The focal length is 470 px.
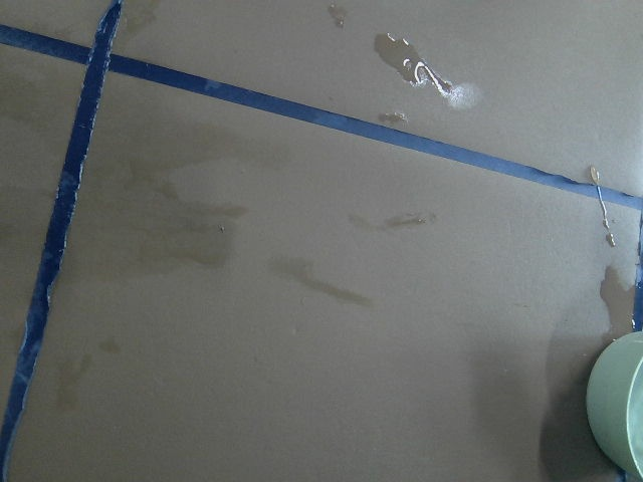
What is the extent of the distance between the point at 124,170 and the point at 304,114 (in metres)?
0.11

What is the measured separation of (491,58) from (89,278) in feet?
0.97

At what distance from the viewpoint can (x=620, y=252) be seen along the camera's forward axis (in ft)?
1.14

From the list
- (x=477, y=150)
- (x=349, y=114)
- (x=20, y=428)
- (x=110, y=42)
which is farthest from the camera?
(x=477, y=150)

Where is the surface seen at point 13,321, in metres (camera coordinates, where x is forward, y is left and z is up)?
(0.240, 0.159, -0.040)

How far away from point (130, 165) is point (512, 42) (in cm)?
27.3

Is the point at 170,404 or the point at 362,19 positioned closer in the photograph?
the point at 170,404

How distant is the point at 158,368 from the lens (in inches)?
10.11

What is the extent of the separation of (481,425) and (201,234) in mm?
219

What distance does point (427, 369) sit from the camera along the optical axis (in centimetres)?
30.0

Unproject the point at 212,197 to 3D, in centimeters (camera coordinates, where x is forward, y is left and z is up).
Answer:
(27.1, 6.3, 2.7)

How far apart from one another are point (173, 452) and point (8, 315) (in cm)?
11.2

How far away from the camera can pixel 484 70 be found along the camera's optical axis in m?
0.33

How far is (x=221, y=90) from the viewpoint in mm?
276

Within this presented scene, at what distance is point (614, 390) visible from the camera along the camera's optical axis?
30.4cm

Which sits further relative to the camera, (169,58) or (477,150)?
(477,150)

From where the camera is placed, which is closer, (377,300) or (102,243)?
(102,243)

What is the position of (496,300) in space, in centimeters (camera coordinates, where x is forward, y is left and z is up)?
(31.7, -11.9, -3.9)

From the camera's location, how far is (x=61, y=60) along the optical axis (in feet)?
0.83

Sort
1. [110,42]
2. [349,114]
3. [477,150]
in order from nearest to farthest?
[110,42]
[349,114]
[477,150]

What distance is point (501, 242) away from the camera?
0.32 metres

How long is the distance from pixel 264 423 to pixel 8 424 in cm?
13.1

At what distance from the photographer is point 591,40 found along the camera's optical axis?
35.4cm
